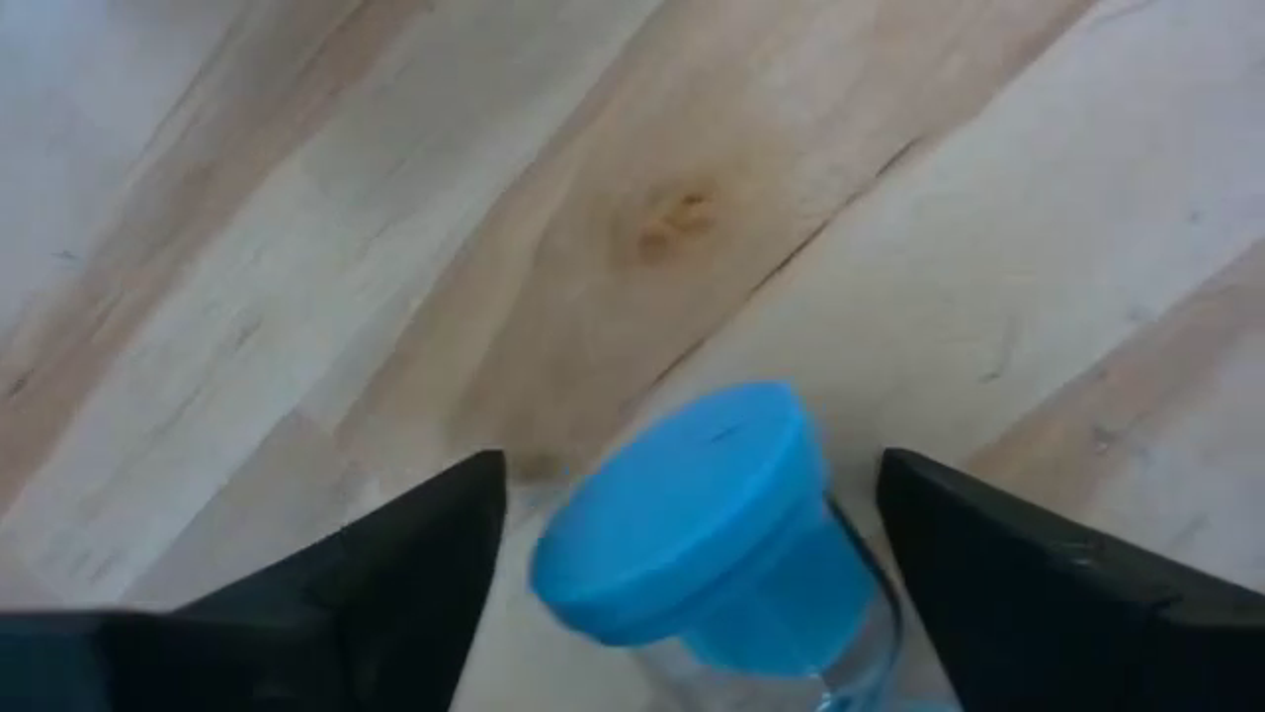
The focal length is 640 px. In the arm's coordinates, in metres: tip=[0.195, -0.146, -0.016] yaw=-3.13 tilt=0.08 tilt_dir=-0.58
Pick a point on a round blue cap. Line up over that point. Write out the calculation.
Round blue cap: pixel (682, 519)
Where the gripper would land: (697, 473)
Offset right in the picture ≈ -0.003 m
Offset up in the picture ≈ 0.006 m (measured in the arm's xy plane; from this camera angle, the point appears below the landing spot)
Picture right, in the arm's axes = (cos(yaw), sin(yaw)) = (cos(-3.13), sin(-3.13)) = (-1.000, -0.012)
Picture up, in the arm's axes = (-sin(yaw), cos(yaw)) = (0.012, -1.000)
Move = offset right × picture right + offset up × picture up = -0.003 × (-1.000, -0.012) + 0.006 × (0.012, -1.000) = (0.003, -0.006) m
Target = tip + move = (0.195, -0.146) + (0.003, -0.006) = (0.198, -0.152) m
Length of the move = √(0.003² + (-0.006)²) = 0.007 m
Lined up before moving (within 0.02 m)? 0.007 < 0.02, so yes
